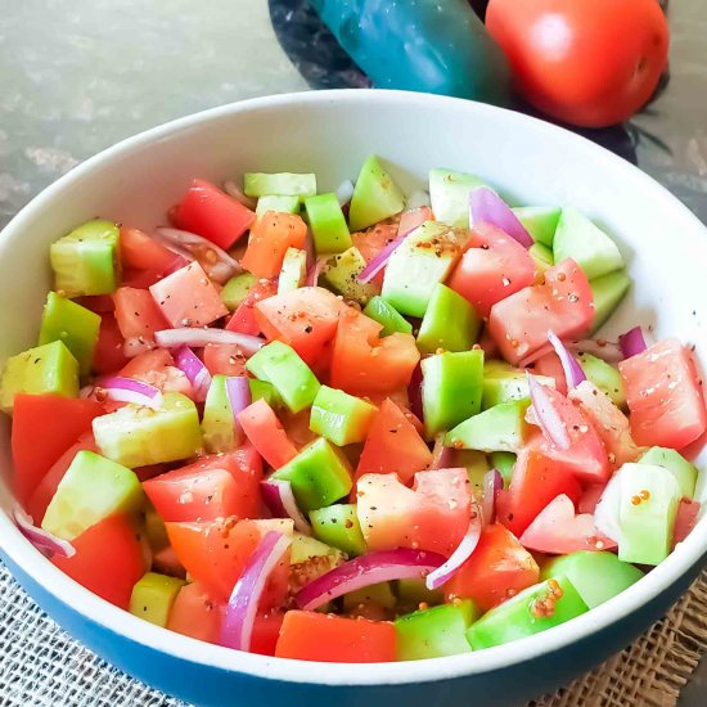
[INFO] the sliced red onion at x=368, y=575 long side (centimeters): 4.5
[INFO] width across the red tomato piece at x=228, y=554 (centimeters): 2.3
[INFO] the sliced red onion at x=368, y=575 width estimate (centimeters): 0.9
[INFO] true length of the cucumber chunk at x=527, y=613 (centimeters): 3.3
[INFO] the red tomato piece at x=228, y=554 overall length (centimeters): 3.7
